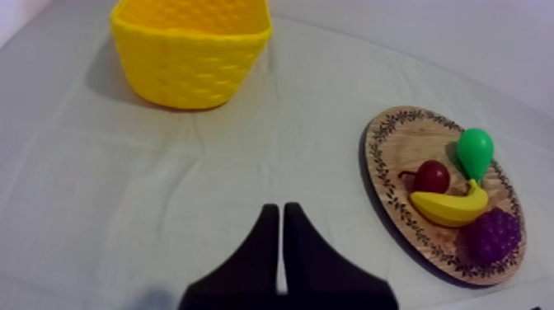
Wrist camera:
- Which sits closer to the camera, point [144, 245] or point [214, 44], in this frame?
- point [144, 245]
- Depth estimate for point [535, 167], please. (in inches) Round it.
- approximately 22 inches
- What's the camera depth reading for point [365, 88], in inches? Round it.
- approximately 22 inches
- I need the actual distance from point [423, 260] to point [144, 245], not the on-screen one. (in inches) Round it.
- approximately 12 inches
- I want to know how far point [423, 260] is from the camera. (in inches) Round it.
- approximately 13 inches
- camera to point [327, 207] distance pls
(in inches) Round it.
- approximately 14 inches
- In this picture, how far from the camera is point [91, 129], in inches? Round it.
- approximately 13 inches
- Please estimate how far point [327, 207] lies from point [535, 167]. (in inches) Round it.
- approximately 23 inches
